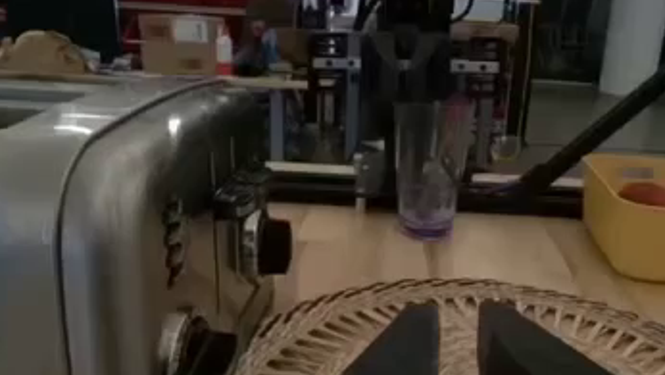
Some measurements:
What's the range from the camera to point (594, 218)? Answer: 0.652 metres
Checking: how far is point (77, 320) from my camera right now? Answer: 0.258 metres
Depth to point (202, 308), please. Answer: 0.342 metres
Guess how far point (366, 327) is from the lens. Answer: 0.471 metres
